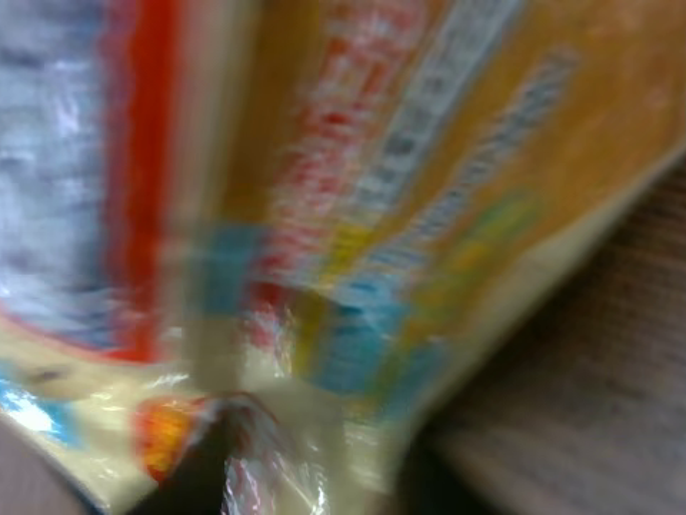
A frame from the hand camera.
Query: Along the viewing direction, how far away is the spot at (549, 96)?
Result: 6.2 centimetres
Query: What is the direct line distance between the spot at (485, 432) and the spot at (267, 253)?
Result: 5.2 centimetres
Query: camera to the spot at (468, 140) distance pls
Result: 6.7 centimetres
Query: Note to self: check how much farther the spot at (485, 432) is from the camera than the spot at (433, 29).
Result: 2.7 centimetres
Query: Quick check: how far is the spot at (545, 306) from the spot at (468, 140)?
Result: 2.9 centimetres
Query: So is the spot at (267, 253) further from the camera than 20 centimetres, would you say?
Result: no
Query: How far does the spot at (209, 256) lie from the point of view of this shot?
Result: 8.5 centimetres
